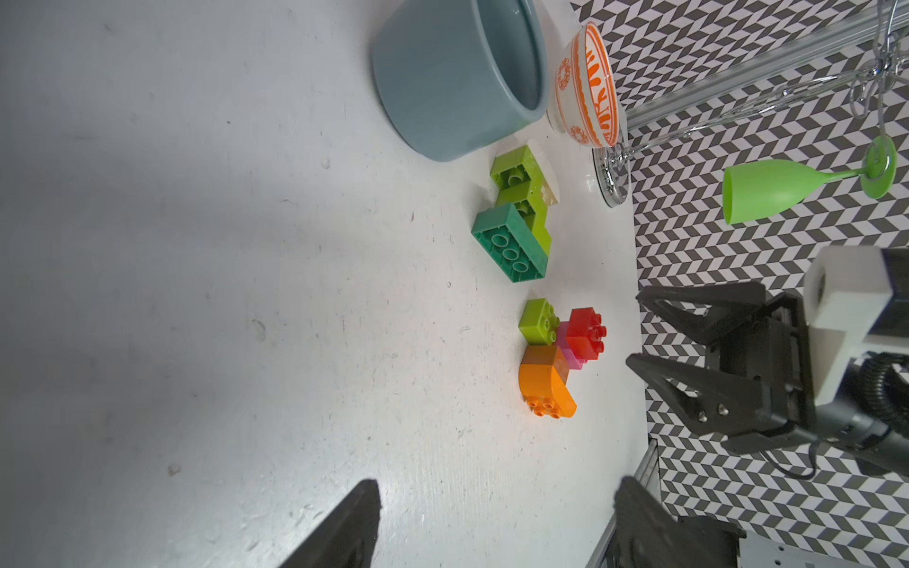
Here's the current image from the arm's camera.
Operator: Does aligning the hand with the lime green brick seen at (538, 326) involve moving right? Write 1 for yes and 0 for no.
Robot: 1
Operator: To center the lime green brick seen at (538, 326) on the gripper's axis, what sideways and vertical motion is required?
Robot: right: 1.9 inches / down: 2.1 inches
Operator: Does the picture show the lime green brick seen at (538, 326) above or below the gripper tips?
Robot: above
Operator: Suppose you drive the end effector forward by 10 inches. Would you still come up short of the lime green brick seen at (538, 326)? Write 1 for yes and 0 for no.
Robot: 0
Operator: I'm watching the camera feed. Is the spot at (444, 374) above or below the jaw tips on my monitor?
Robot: above
